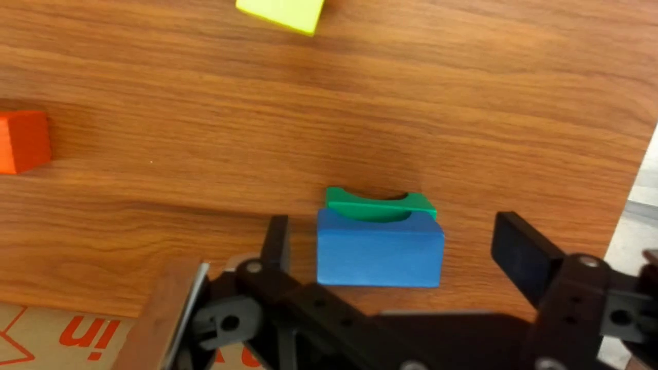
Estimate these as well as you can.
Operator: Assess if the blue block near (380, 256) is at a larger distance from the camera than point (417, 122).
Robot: no
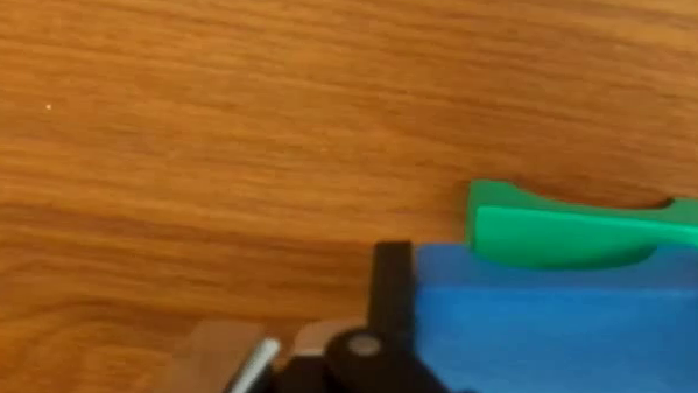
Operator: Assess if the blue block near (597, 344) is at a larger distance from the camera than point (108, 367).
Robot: no
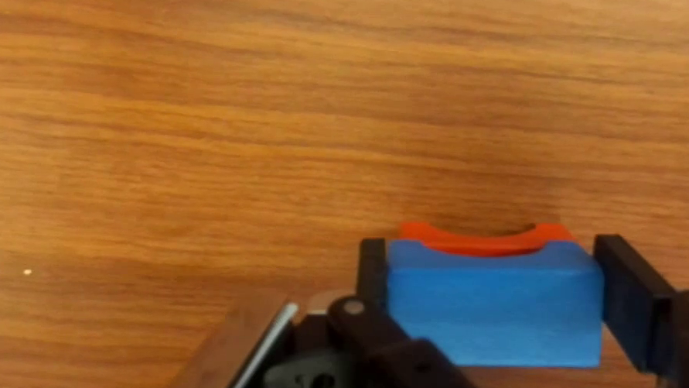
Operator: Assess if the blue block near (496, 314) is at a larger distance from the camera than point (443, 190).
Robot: no
